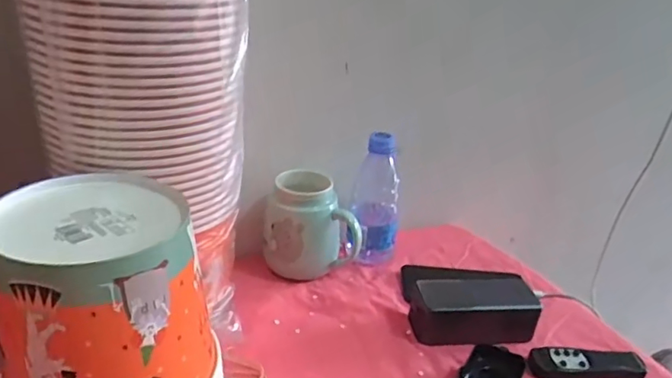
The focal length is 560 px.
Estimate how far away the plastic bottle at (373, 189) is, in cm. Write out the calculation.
Opposite edges: (375, 131), (373, 264)
Physical size ≈ 16.5 cm
Apparent size = √((375 - 373)² + (264 - 131)²) = 133 px
Distance from the camera = focal length · physical size / apparent size = 560 · 16.5 / 133 = 69.5 cm
